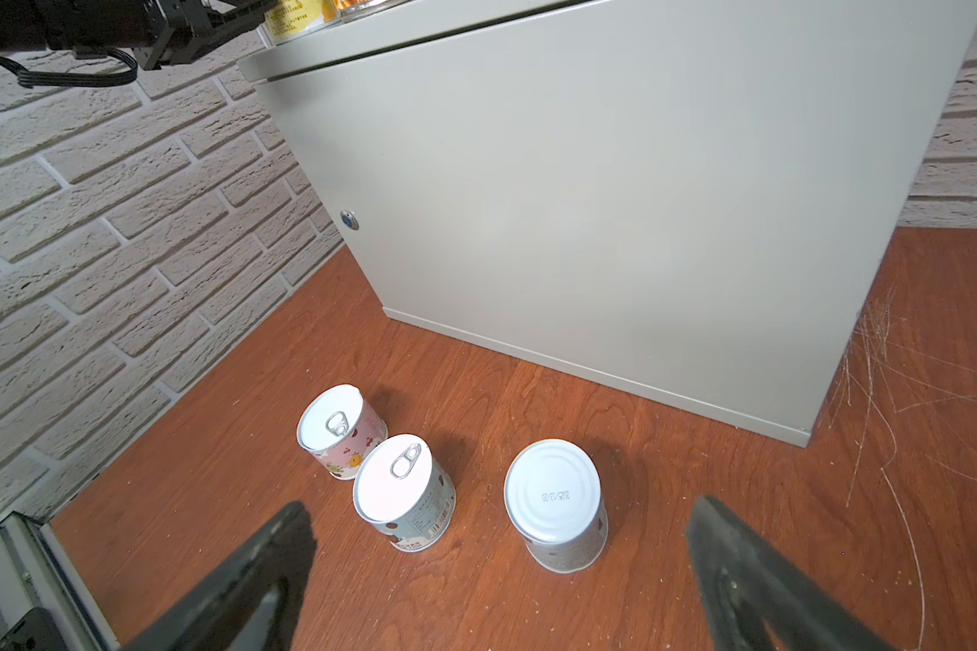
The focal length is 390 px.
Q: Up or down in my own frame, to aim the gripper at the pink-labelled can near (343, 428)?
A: You'd move down.
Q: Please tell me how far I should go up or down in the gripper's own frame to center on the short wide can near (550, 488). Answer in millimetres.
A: Move 172 mm down.
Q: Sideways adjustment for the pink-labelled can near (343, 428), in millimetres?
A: My estimate is 158 mm left.
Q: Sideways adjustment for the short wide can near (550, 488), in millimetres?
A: My estimate is 43 mm right.
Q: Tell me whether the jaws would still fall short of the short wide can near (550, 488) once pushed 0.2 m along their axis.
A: no
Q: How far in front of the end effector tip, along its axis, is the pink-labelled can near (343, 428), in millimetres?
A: 245 mm or so.
